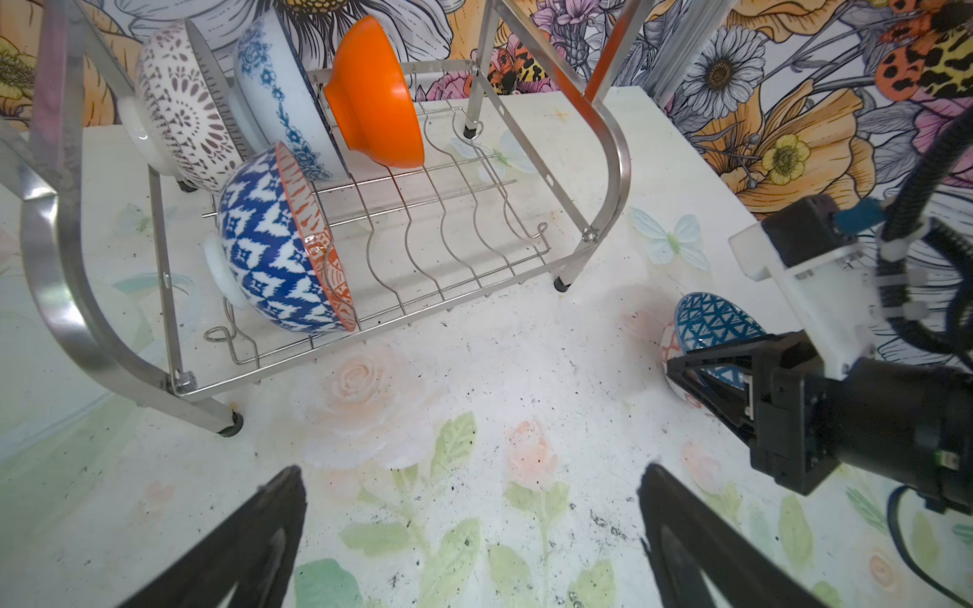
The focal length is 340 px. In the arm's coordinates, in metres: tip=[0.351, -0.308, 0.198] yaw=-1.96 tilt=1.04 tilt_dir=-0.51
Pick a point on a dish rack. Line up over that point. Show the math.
Dish rack: at (410, 300)
Spot straight below the gripper: (421, 511)
Offset right in the picture ≈ -0.021 m
Offset up in the picture ≈ 0.160 m
Picture right, in the arm's axes = (cos(yaw), sin(yaw)) = (cos(-1.96), sin(-1.96)) = (-0.379, -0.925)
Picture up, in the arm's axes = (-sin(yaw), cos(yaw)) = (0.925, -0.379)
Move = offset right · picture right + offset up · picture up = -0.021 · (-0.379, -0.925) + 0.160 · (0.925, -0.379) = (0.156, -0.041) m
Goal = tip + move = (0.351, -0.308) + (0.156, -0.041) = (0.507, -0.349) m
Length of the move = √(0.156² + (-0.041)²) = 0.161 m
Lined up already (within 0.02 m)? 0.161 ≥ 0.02, so no
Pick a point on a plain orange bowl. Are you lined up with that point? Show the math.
Plain orange bowl: at (366, 91)
Spot straight below the gripper: (421, 511)
Offset right in the picture ≈ -0.067 m
Offset up in the picture ≈ 0.248 m
Picture right, in the arm's axes = (cos(yaw), sin(yaw)) = (cos(-1.96), sin(-1.96)) = (-0.379, -0.925)
Picture up, in the arm's axes = (-sin(yaw), cos(yaw)) = (0.925, -0.379)
Move = offset right · picture right + offset up · picture up = -0.067 · (-0.379, -0.925) + 0.248 · (0.925, -0.379) = (0.255, -0.032) m
Goal = tip + move = (0.351, -0.308) + (0.255, -0.032) = (0.606, -0.340) m
Length of the move = √(0.255² + (-0.032)²) = 0.257 m
Lined up (within 0.02 m)? 0.257 ≥ 0.02, so no
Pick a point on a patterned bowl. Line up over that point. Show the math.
Patterned bowl: at (275, 87)
Spot straight below the gripper: (421, 511)
Offset right in the picture ≈ -0.119 m
Offset up in the picture ≈ 0.217 m
Picture right, in the arm's axes = (cos(yaw), sin(yaw)) = (cos(-1.96), sin(-1.96)) = (-0.379, -0.925)
Picture up, in the arm's axes = (-sin(yaw), cos(yaw)) = (0.925, -0.379)
Move = offset right · picture right + offset up · picture up = -0.119 · (-0.379, -0.925) + 0.217 · (0.925, -0.379) = (0.246, 0.028) m
Goal = tip + move = (0.351, -0.308) + (0.246, 0.028) = (0.597, -0.280) m
Length of the move = √(0.246² + 0.028²) = 0.248 m
Lined up already (within 0.02 m)? 0.248 ≥ 0.02, so no
